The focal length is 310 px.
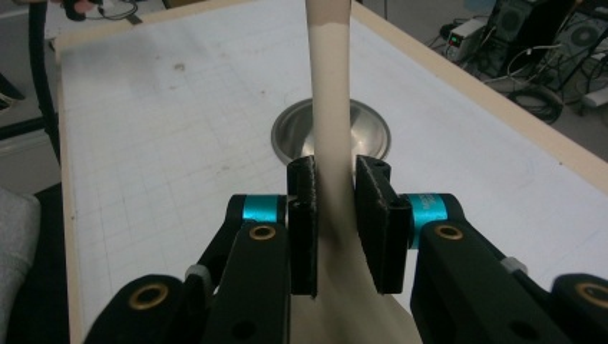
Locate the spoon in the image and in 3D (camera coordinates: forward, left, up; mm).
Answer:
[330,108], at (94, -8, 19)

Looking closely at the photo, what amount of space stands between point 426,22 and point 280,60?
1.837 metres

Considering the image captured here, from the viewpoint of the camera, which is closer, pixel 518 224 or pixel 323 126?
pixel 323 126

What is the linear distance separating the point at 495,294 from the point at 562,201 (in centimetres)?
36.1

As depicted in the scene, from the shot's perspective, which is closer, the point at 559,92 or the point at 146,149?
the point at 146,149

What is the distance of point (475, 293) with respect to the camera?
0.050m

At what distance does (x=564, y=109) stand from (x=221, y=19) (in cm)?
157.1

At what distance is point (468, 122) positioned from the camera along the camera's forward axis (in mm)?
402

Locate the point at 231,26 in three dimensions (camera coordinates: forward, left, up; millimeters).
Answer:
(580, 135, 271)

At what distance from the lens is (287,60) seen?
0.501 metres

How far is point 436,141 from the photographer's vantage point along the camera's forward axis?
38.0 centimetres

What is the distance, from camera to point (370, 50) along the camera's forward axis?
51.7 centimetres

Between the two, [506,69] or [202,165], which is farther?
[506,69]

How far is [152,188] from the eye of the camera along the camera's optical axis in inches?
13.43

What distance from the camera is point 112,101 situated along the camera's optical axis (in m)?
0.443

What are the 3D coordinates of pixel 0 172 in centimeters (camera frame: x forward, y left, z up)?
(118.7, 116.0, -0.5)

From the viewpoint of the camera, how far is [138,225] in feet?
1.021

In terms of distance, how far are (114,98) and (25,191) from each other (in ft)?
3.408
